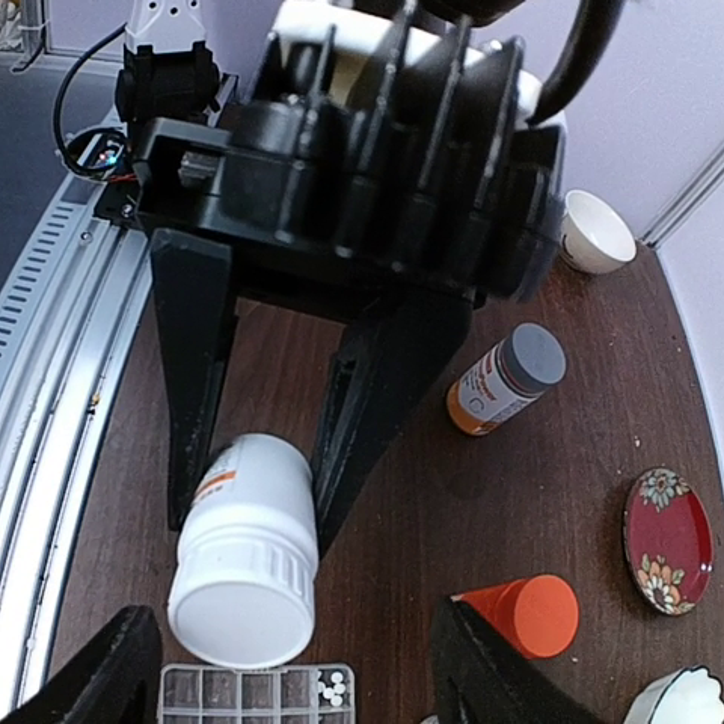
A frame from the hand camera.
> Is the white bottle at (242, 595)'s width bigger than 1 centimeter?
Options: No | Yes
Yes
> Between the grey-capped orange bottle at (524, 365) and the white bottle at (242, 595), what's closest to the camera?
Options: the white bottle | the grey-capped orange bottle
the white bottle
